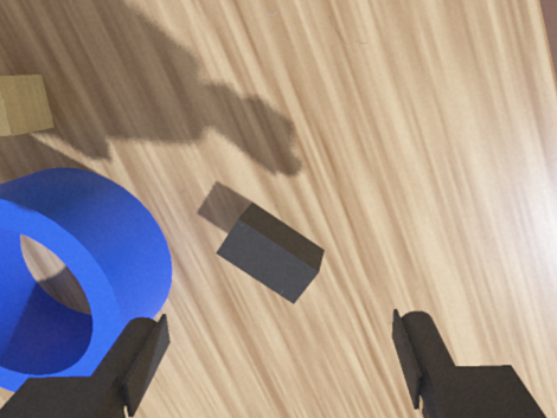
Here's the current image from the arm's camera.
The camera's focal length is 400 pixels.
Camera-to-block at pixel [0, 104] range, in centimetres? 17.4 cm
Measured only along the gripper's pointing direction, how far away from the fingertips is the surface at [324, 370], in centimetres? 7.6 cm
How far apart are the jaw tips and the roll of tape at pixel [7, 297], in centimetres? 17.7 cm
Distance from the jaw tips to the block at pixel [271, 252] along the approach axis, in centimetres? 5.6 cm
